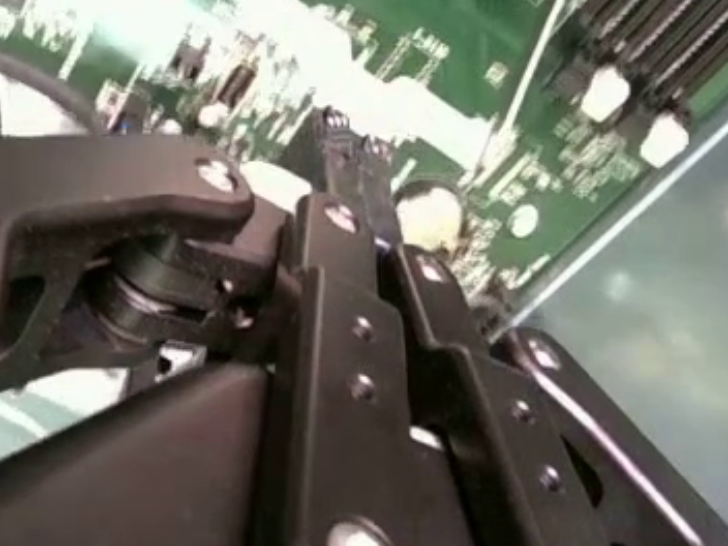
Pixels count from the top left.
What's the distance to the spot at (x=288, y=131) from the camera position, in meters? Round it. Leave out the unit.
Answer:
0.22
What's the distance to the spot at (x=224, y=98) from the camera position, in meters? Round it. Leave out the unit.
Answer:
0.20
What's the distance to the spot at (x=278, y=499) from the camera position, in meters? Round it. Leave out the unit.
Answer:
0.07
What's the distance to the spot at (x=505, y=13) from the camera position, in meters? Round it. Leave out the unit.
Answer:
0.21
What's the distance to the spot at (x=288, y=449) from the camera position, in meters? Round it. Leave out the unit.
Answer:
0.08
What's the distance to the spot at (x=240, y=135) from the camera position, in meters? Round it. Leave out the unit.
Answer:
0.22
